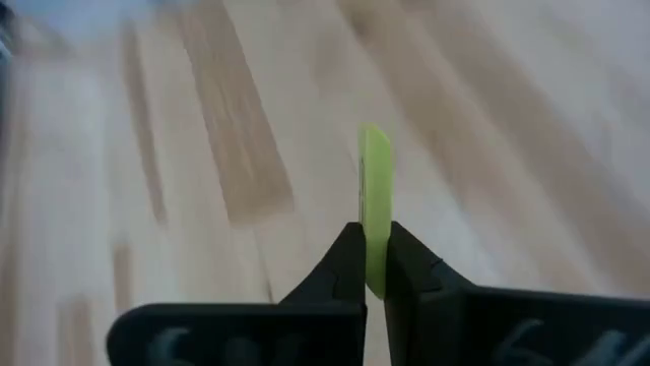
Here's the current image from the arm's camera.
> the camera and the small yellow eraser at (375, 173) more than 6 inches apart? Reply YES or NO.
NO
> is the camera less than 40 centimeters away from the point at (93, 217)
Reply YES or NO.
YES
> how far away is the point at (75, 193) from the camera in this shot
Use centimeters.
I'd estimate 25.4 centimeters.
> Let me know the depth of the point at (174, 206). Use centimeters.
The point at (174, 206) sits about 23.1 centimeters away.
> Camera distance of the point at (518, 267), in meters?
The depth is 0.174 meters.
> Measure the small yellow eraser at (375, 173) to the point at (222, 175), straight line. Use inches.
I get 6.2 inches.
